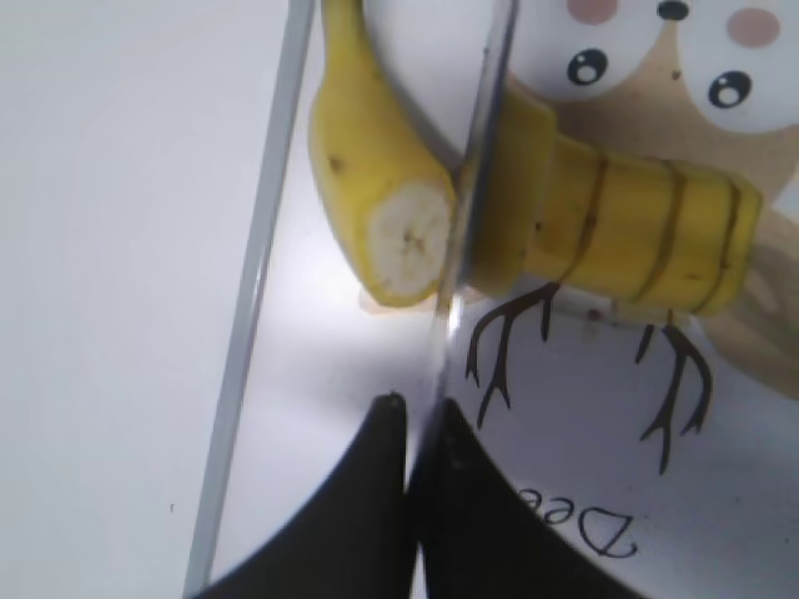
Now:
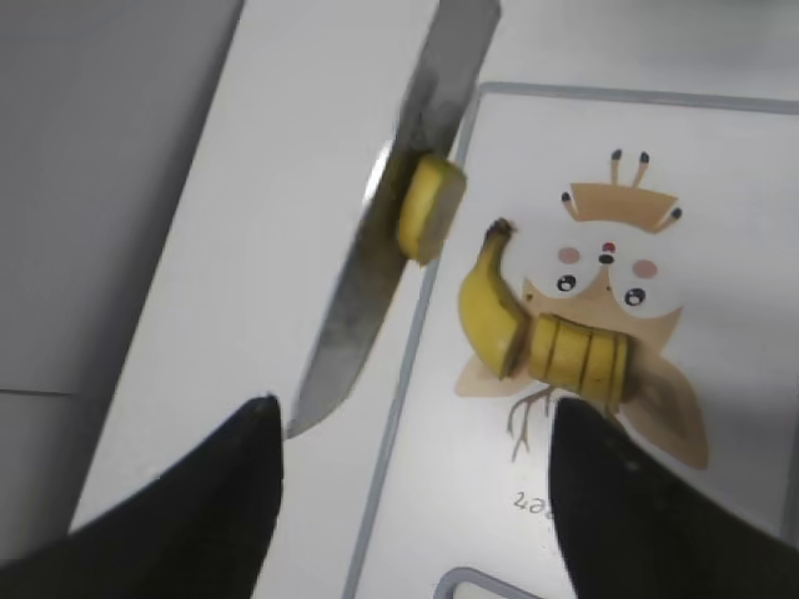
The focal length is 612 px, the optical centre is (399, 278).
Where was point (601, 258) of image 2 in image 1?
[662, 10]
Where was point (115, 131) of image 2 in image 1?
out of view
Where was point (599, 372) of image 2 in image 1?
[698, 258]
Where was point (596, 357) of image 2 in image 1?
[691, 227]
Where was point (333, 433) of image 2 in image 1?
[124, 389]
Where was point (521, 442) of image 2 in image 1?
[494, 390]
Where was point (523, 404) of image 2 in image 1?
[498, 321]
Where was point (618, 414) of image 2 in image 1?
[690, 330]
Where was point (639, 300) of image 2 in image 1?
[739, 95]
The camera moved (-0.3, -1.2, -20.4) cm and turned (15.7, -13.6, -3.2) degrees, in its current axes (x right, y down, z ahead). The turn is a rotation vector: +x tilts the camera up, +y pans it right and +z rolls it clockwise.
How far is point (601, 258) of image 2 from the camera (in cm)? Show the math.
Match in image 1: (662, 10)
Lens distortion: small
Corrected for the turn = (662, 10) rotated by (-15.7, 13.6, 3.2) degrees = (838, 190)
Disparity in x = 838 - 601 = 237 px
Pixels from centre = 838 - 399 = 439 px
Depth = (focal length * move right - pixels from centre * move ahead) / disparity = (612 * (-0.3) - 439 * (-20.4)) / 237 = (-183.6 - (-8955.6)) / 237 = 8772 / 237 = 37.0 cm
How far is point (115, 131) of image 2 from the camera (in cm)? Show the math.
Match in image 1: out of view, so can't triangulate
Depth ~ 50.0 cm
